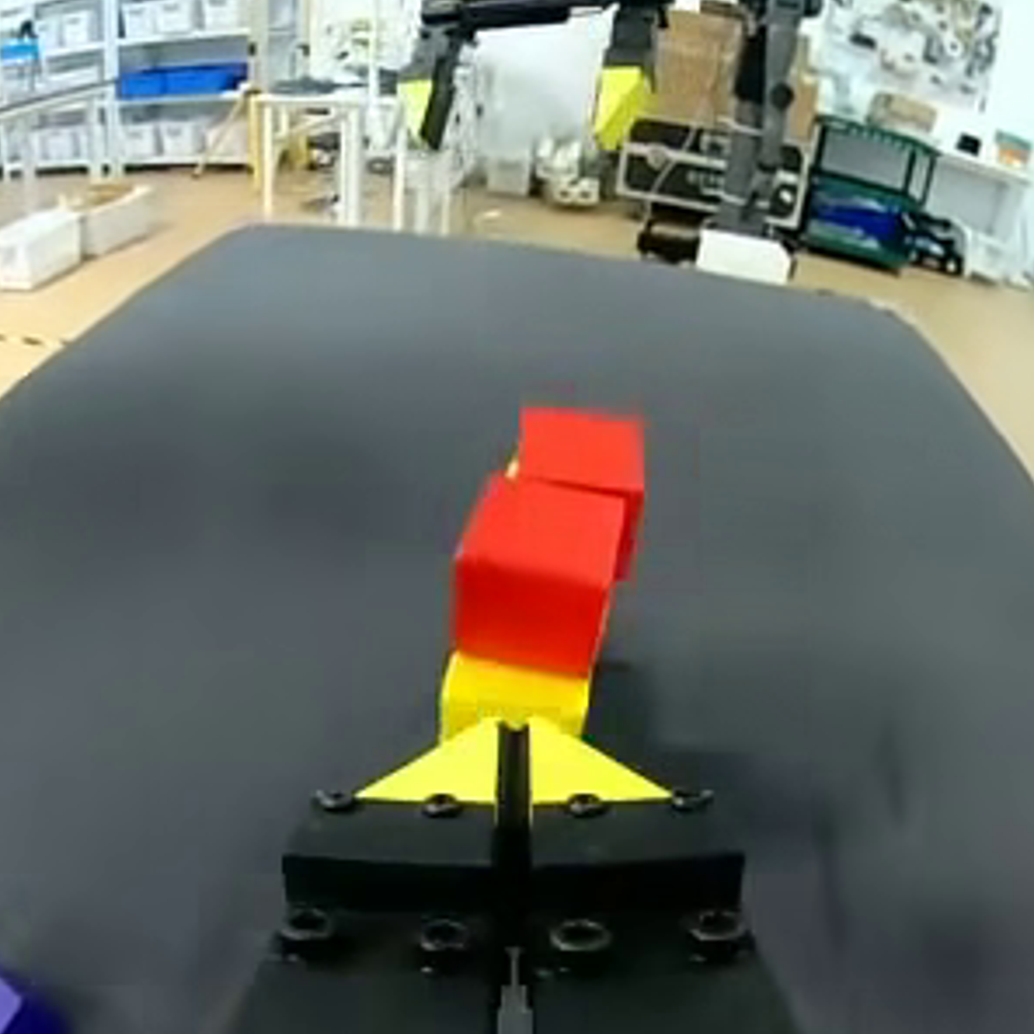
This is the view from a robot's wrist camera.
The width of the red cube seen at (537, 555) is 3.0 cm.
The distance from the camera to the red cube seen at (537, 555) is 14.3 cm.
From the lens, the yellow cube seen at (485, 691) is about 15.4 cm away.
